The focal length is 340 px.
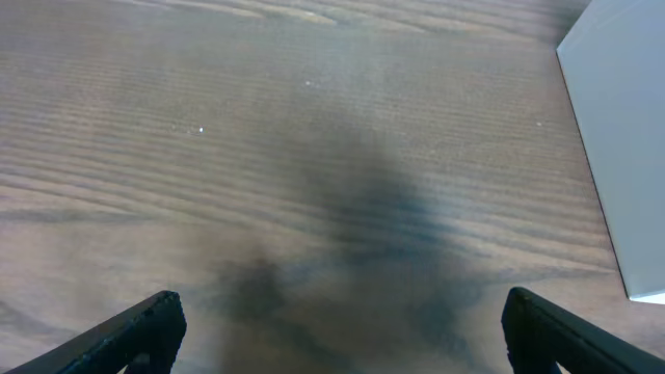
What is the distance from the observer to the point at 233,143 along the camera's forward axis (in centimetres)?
21.5

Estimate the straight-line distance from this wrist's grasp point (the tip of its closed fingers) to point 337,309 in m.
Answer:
0.081

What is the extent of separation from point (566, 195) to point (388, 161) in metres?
0.110

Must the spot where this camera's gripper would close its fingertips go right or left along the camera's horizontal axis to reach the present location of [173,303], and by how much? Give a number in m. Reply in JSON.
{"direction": "left", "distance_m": 0.043}

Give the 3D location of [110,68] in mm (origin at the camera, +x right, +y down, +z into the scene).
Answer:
(-164, -87, 243)

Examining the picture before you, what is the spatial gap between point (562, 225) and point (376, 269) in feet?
0.368

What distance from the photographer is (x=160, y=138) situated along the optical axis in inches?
8.49

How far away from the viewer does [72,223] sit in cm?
18.8

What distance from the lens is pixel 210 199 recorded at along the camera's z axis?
19.7cm

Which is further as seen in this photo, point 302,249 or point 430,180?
point 430,180

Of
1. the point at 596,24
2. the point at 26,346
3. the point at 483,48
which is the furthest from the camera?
the point at 483,48

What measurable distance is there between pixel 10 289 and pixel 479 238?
0.818 ft

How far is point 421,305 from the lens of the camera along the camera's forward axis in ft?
0.565

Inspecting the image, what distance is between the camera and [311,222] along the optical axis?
192 millimetres

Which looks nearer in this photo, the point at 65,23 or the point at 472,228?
the point at 472,228

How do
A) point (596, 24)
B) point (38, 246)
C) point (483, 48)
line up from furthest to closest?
1. point (483, 48)
2. point (596, 24)
3. point (38, 246)

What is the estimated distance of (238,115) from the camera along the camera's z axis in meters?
0.225

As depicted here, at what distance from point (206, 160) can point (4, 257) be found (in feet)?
0.377

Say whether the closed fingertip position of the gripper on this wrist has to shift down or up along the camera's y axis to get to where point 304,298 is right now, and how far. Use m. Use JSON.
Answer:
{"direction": "down", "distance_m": 0.023}

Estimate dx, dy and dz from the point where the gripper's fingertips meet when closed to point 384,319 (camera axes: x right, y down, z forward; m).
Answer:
(0.026, 0.032, 0.074)

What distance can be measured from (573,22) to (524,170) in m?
0.162

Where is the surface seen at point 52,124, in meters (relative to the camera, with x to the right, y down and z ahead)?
(-0.186, -0.042, 0.220)

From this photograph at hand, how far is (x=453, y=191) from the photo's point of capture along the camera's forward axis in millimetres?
202

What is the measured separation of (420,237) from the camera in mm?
189

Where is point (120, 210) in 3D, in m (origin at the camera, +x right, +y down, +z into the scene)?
(-0.124, 0.013, 0.193)

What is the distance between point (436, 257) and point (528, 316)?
0.101 metres

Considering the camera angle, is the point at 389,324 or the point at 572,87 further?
the point at 572,87
